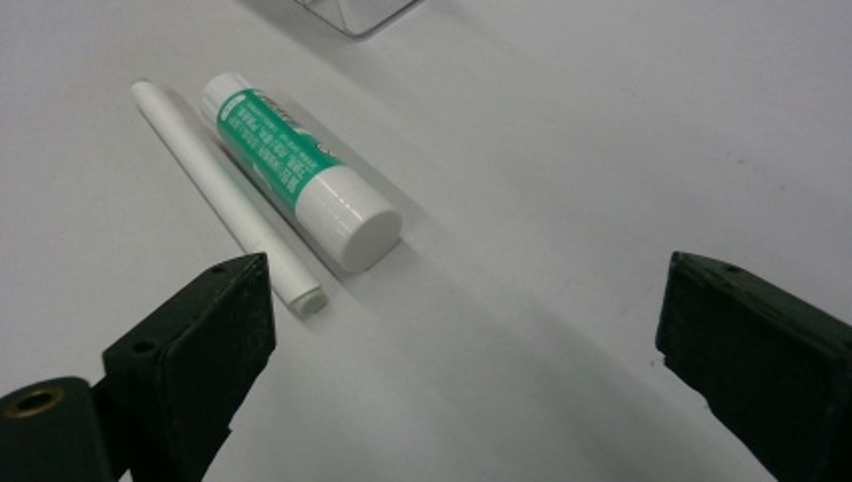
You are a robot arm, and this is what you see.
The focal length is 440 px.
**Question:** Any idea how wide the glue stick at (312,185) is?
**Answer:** 2.6 centimetres

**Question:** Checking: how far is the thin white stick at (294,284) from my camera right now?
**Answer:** 14.0 centimetres

